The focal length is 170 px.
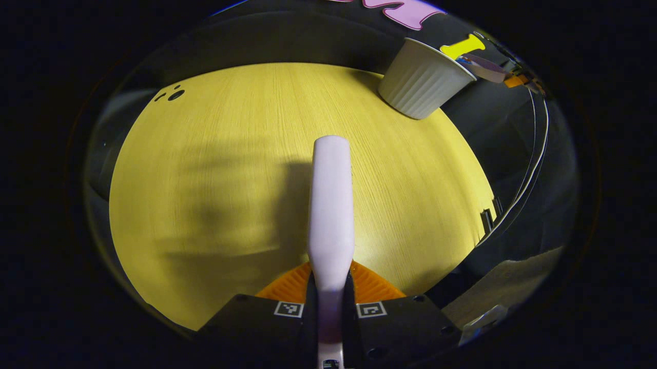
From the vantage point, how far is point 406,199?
0.218m

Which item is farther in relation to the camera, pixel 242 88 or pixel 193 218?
pixel 242 88

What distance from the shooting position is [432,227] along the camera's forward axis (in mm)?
216

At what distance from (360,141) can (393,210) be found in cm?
12.6

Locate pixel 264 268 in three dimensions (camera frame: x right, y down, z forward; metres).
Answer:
(-0.068, 0.099, 0.146)

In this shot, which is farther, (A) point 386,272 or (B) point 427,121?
(B) point 427,121

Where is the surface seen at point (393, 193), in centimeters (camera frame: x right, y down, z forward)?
(9.1, 1.0, 21.6)

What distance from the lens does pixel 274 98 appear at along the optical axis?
23.1 cm

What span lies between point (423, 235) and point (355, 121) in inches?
9.15

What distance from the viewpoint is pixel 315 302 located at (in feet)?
0.287

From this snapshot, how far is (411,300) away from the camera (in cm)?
6.3

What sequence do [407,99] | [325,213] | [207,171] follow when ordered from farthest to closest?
[407,99] > [207,171] > [325,213]

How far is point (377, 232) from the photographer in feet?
0.633

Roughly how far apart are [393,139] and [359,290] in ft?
0.859

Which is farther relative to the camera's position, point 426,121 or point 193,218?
point 426,121

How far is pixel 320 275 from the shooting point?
9.9 cm

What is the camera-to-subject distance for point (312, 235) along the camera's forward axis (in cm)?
10.6

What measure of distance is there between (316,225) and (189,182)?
18.3 centimetres

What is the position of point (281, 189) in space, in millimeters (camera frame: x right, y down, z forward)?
(-53, 4, 181)

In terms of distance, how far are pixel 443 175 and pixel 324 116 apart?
0.255 meters

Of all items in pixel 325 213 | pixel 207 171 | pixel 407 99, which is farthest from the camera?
pixel 407 99

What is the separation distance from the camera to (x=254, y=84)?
23.7cm

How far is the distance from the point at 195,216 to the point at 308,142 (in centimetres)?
18.4
